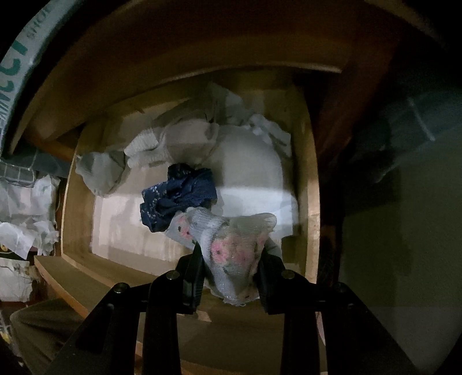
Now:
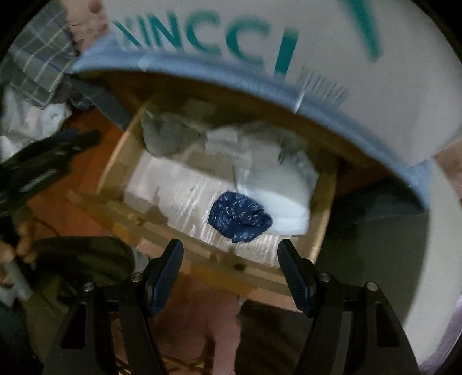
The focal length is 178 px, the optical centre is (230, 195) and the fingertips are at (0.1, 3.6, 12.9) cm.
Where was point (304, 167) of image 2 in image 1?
[265, 131]
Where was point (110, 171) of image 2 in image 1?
[64, 226]
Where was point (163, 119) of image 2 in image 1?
[93, 156]
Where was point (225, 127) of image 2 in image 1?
[141, 134]
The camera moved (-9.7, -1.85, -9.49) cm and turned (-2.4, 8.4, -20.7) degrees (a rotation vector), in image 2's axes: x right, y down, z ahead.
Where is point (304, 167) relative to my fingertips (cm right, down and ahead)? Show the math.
Same point in image 1: (265, 131)
Lens distortion: too large to triangulate
Depth ~ 29.8 cm
Right of the camera ~ 13.4 cm
Down from the camera ~ -5.1 cm
Offset = (right, down, depth) - fingertips = (13.4, -5.1, 29.8) - (0.1, 3.6, 12.9) = (13.3, -8.7, 16.9) cm
Between the fingers? no
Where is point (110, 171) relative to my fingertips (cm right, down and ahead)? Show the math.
Same point in image 1: (64, 226)
Lens distortion: too large to triangulate
Depth ~ 24.9 cm
Right of the camera ~ -20.1 cm
Down from the camera ~ -4.1 cm
Offset = (right, down, depth) - fingertips = (-20.1, -4.1, 24.9) - (0.1, 3.6, 12.9) = (-20.2, -7.7, 12.0) cm
Between the fingers? no
